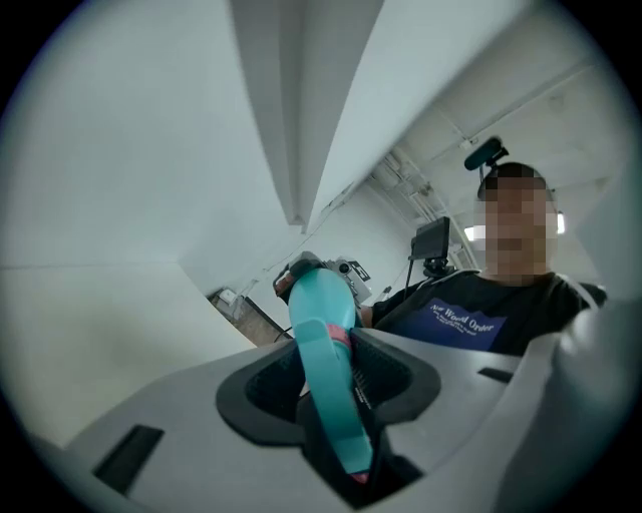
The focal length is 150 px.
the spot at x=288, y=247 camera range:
2.25 m
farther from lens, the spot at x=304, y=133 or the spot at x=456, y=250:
The spot at x=456, y=250
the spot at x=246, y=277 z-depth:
1.96 m
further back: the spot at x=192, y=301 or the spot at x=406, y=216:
The spot at x=406, y=216
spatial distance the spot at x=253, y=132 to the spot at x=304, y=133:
0.20 m
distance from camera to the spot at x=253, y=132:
0.32 m
